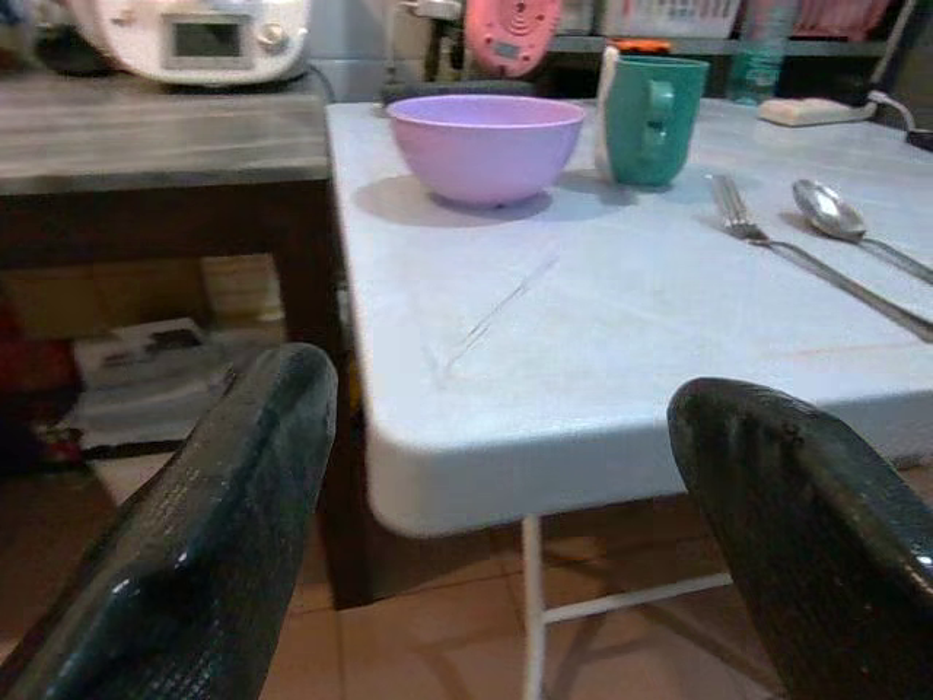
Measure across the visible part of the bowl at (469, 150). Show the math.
Actual span ≈ 12.1 cm
Endpoints: (401, 150), (573, 150)
Span in the image = 573 - 401 = 172 px
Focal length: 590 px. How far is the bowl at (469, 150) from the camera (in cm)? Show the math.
Depth = focal length × actual span / span in the image = 590 × 12.1 / 172 = 41.5 cm
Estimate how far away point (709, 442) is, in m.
0.09
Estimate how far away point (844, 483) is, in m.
0.07
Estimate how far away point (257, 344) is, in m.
1.09
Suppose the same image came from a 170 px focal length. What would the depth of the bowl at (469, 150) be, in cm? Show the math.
Depth = focal length × actual span / span in the image = 170 × 12.1 / 172 = 12.0 cm
